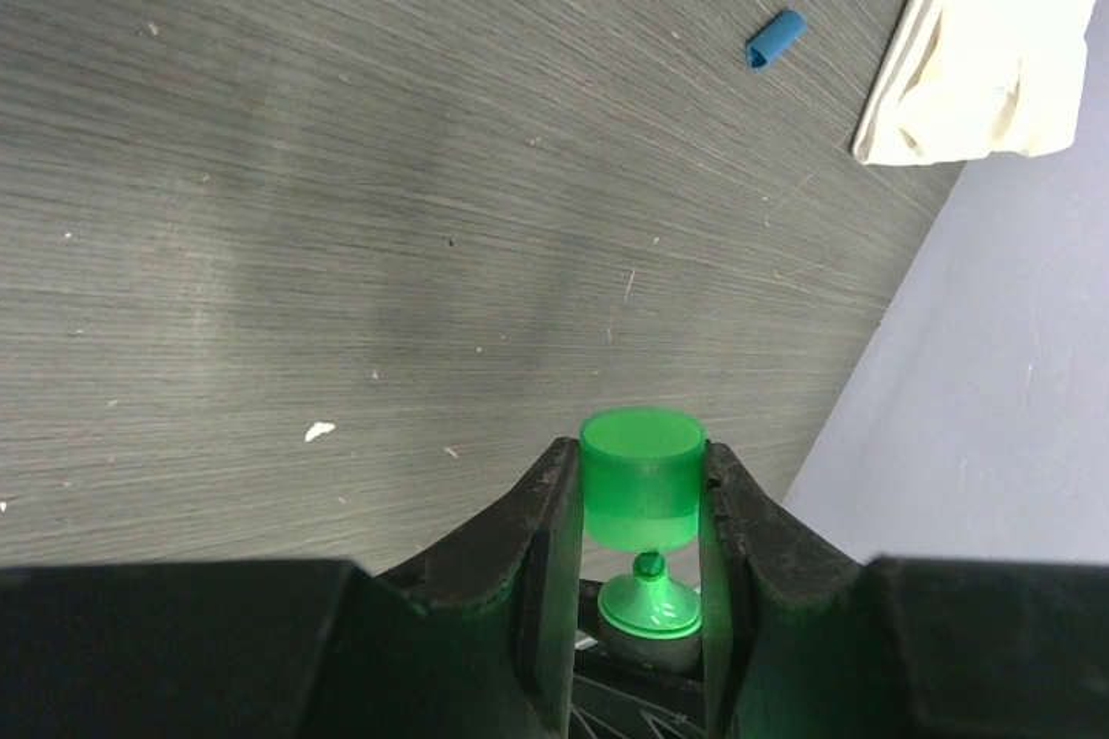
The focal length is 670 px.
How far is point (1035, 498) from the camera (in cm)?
58.2
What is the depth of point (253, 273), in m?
0.194
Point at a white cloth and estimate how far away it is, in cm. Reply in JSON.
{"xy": [975, 96], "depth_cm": 46.5}
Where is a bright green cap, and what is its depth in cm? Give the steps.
Location: (639, 442)
Endpoints: (643, 408), (643, 550)
Apparent size = 550 - 408 = 142 px
Physical size ≈ 2.9 cm
Distance = focal length * physical size / apparent size = 670 * 2.9 / 142 = 13.7 cm
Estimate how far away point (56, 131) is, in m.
0.148
